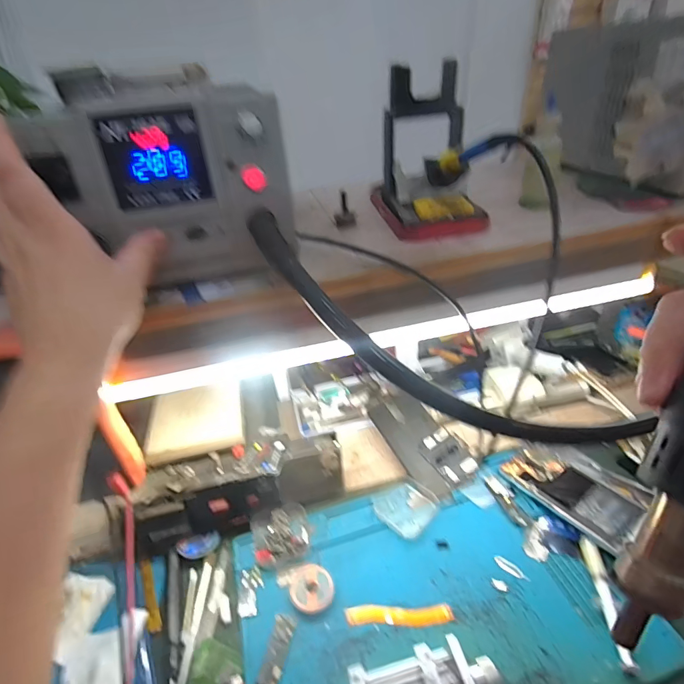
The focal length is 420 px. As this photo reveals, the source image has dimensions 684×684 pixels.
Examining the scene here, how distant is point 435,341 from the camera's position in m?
0.77

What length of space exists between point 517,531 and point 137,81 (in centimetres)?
54.7

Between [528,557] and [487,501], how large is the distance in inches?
2.82

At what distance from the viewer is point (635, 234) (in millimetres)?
420

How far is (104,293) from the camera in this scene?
10.44 inches

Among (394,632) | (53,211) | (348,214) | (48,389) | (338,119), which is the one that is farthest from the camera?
(338,119)

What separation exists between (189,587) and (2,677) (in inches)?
10.53

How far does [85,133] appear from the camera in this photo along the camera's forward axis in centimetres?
28.5

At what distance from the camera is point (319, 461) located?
1.684ft

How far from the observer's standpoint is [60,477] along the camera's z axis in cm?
22.8

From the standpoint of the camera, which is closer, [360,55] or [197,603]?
[197,603]

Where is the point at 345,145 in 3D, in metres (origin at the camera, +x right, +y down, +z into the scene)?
(0.011, -0.710, 1.518)

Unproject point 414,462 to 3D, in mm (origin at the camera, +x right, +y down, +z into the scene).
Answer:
(93, 155, 540)

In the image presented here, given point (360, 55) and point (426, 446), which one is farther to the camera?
point (360, 55)

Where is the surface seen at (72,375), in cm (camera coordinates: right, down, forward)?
(-15.4, 1.9, 24.0)

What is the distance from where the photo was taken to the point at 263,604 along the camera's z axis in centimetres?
42.4

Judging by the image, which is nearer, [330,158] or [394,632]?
[394,632]

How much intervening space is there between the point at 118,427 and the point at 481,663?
1.204ft

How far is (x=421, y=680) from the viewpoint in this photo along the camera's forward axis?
341 millimetres

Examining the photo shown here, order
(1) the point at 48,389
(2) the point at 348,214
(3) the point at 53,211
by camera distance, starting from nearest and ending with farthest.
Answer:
(1) the point at 48,389
(3) the point at 53,211
(2) the point at 348,214

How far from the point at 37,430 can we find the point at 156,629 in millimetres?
312

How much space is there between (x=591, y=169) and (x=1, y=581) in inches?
26.65

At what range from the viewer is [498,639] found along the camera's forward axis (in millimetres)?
384
